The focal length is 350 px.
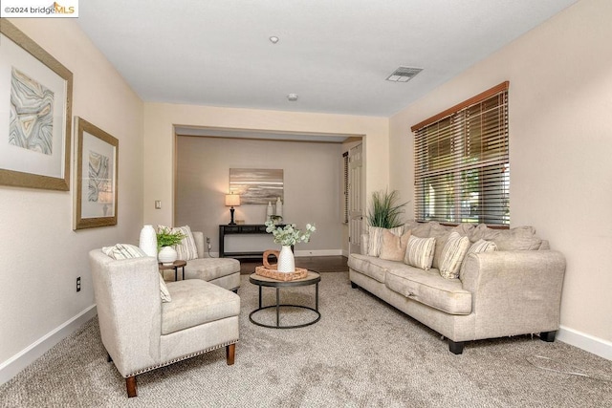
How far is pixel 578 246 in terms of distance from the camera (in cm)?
263

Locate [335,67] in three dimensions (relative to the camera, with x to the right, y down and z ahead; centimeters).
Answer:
(31, -147, 376)

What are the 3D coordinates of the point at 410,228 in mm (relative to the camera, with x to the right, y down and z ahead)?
(1360, 323, 4543)

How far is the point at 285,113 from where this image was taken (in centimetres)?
536

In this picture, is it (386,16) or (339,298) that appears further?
(339,298)

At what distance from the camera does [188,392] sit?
1.94 m

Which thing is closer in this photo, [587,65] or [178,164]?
[587,65]

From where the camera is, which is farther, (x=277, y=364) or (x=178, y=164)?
(x=178, y=164)

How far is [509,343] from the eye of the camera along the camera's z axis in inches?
105

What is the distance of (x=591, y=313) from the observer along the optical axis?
253 cm

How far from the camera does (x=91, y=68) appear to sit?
3.21 metres

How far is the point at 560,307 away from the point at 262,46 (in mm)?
3369

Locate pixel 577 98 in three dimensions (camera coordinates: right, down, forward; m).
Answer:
(2.06, -0.80, 2.66)

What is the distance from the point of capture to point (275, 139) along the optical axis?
736cm

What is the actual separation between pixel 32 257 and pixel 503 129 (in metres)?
4.01

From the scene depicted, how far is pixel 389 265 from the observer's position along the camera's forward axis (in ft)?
12.2

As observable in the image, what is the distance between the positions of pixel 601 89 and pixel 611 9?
21.0 inches

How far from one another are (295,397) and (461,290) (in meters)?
1.43

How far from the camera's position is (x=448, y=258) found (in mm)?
3066

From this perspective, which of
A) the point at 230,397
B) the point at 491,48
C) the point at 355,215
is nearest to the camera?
the point at 230,397

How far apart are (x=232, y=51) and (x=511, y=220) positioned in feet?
10.1

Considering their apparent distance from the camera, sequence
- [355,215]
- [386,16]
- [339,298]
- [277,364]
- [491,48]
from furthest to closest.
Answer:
[355,215]
[339,298]
[491,48]
[386,16]
[277,364]

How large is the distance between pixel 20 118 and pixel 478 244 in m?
3.41
